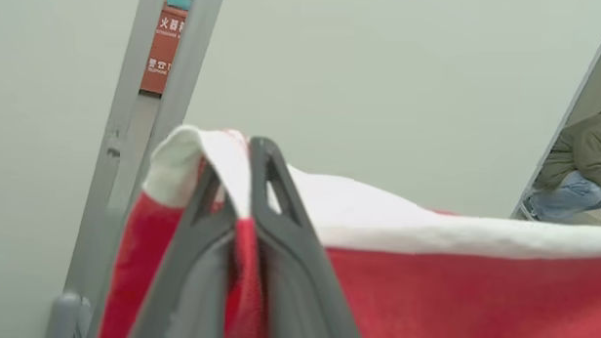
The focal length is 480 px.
i need the depth for the spot at pixel (504, 190)
[centimetres]

124.3

Checking: how far is the spot at pixel (503, 141) from my camera right now, in centimetres?

114.5

Estimate the distance between the camera and the spot at pixel (91, 107). [centimetres]

58.1

From where this photo was taken, how far away is the spot at pixel (506, 14), in centimetres?

96.3

what is distance of the spot at pixel (102, 133) to the camera
[centimetres]

60.5

Work out how far the spot at pixel (504, 190) is from the spot at pixel (19, 271). [centimetres]

107.6

Compute the depth of the spot at pixel (19, 271) in camera coordinates. [centimetres]

62.1

How far away does the spot at pixel (300, 317) sit from the point where this was shot, in centimetres?

6.8

